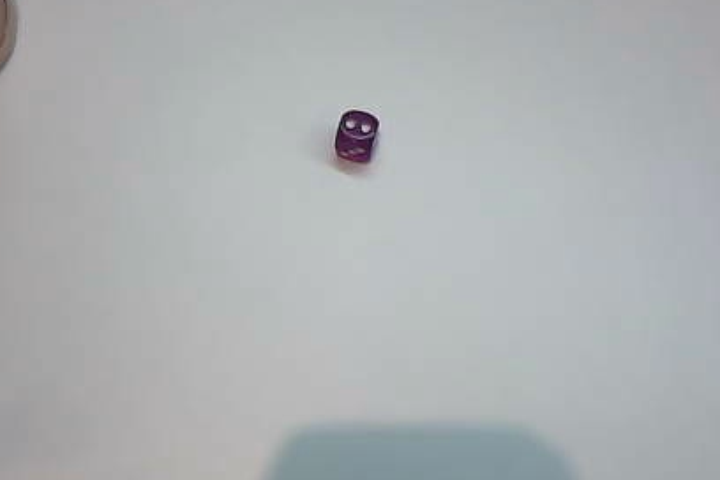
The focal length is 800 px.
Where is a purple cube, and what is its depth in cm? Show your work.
Position in the image: (360, 135)
Endpoints: (350, 160), (363, 109)
Size in pixels = √((363 - 350)² + (160 - 109)²) = 53 px
Actual size ≈ 1.6 cm
Distance from the camera = focal length × actual size / size in pixels = 800 × 1.6 / 53 = 24.2 cm
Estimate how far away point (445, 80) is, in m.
0.270
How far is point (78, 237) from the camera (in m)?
0.248
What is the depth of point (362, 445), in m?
0.229
